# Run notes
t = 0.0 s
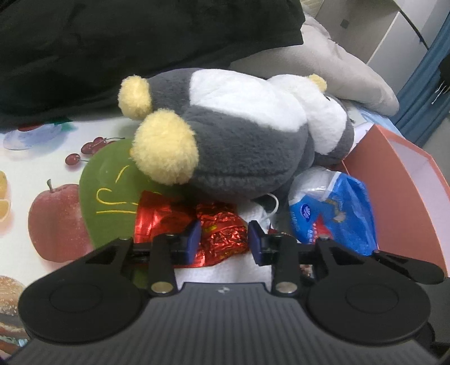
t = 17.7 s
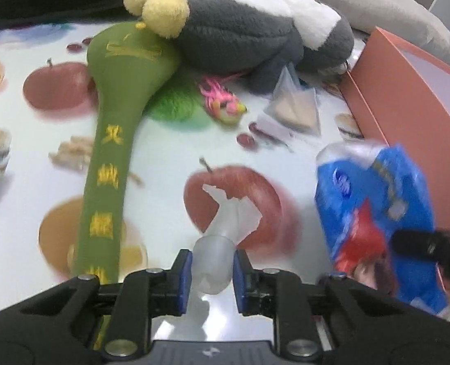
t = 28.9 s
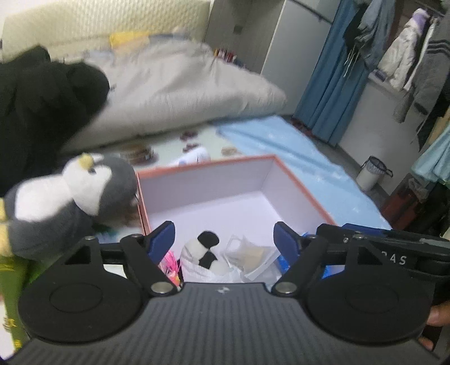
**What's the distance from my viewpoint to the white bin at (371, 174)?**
It's roughly 162.7 centimeters from the lens.

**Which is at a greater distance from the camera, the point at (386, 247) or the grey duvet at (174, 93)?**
It's the grey duvet at (174, 93).

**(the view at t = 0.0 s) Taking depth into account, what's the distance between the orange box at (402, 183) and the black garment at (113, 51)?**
Somewhere around 40.5 centimeters.

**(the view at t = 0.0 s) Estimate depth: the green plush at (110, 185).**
It's about 14.7 centimeters away.

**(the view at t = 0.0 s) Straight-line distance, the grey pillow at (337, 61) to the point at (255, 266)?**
Around 51.7 centimeters.

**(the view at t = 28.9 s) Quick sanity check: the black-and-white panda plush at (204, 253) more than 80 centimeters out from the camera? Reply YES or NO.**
NO

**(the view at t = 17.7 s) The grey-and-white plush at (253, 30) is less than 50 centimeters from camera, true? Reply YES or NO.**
YES

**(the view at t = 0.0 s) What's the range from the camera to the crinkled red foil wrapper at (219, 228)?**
Around 15.4 centimeters.

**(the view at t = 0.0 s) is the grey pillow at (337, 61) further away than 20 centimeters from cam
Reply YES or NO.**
YES

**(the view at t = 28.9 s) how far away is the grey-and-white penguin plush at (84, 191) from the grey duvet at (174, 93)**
The distance is about 41.4 centimeters.

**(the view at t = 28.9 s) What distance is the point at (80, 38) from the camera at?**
The point at (80, 38) sits about 104.7 centimeters away.

